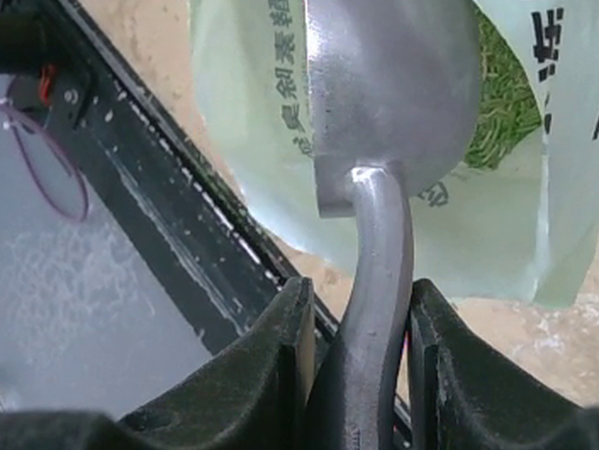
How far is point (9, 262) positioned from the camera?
85.1 centimetres

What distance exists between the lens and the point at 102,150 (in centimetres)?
67.9

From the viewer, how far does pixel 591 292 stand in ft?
1.232

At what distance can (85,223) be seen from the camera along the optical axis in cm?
72.0

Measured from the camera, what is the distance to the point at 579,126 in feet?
0.498

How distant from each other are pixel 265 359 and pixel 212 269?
505mm

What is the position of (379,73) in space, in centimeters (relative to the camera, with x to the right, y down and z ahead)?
(1.6, -3.1, 13.4)

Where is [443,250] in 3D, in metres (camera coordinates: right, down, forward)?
(0.035, 0.006, 0.161)

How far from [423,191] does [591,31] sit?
55mm

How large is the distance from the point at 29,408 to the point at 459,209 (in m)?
0.841

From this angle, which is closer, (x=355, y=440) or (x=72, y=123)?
(x=355, y=440)

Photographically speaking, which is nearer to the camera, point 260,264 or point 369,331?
point 369,331

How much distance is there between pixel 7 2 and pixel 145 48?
8.87 inches

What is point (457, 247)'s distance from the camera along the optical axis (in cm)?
16.2

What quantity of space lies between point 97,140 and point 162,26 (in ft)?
0.479

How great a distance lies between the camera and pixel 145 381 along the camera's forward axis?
690 mm

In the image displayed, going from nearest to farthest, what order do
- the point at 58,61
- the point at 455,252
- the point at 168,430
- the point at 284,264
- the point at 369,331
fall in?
the point at 168,430, the point at 369,331, the point at 455,252, the point at 284,264, the point at 58,61

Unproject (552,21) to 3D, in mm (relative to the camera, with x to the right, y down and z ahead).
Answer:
(54, -44, 138)

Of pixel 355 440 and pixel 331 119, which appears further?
pixel 331 119

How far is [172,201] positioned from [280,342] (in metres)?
0.529

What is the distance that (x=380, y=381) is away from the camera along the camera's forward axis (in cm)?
11.5

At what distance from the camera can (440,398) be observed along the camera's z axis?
0.086m

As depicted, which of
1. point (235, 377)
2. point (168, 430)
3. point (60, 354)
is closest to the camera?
point (168, 430)
